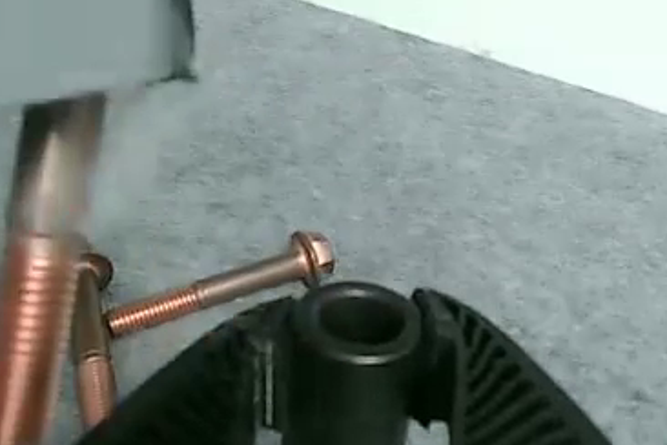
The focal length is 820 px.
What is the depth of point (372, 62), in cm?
44.8
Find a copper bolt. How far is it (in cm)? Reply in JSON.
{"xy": [308, 258], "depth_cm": 27.6}
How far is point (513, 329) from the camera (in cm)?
27.7
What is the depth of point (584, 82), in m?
0.452
